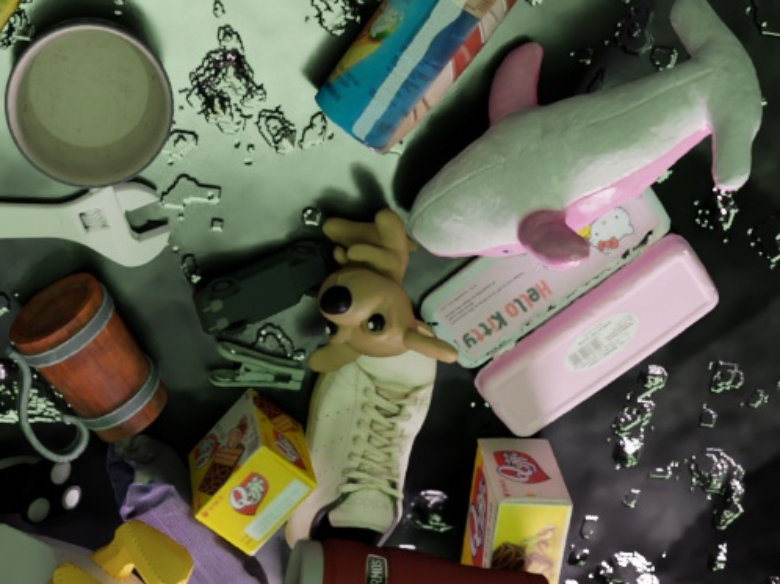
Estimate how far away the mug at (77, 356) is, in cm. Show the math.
Endpoints: (38, 291), (135, 435)
Physical size ~ 13.3 cm
Size in pixels = sqrt((135 - 38)**2 + (435 - 291)**2) = 174 px
Focal length ~ 1440 px
Distance = focal length * physical size / size in pixels = 1440 * 13.3 / 174 = 110.1 cm
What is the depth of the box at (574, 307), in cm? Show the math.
Endpoints: (475, 384), (687, 240)
Physical size ~ 20.4 cm
Size in pixels = sqrt((687 - 475)**2 + (384 - 240)**2) = 256 px
Distance = focal length * physical size / size in pixels = 1440 * 20.4 / 256 = 114.7 cm
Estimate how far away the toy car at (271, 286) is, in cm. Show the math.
Endpoints: (198, 316), (331, 258)
Physical size ~ 11.2 cm
Size in pixels = sqrt((331 - 198)**2 + (316 - 258)**2) = 145 px
Distance = focal length * physical size / size in pixels = 1440 * 11.2 / 145 = 111.2 cm
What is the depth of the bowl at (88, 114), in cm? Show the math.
Endpoints: (5, 103), (173, 103)
Physical size ~ 11.8 cm
Size in pixels = 173 - 5 = 168 px
Distance = focal length * physical size / size in pixels = 1440 * 11.8 / 168 = 101.1 cm
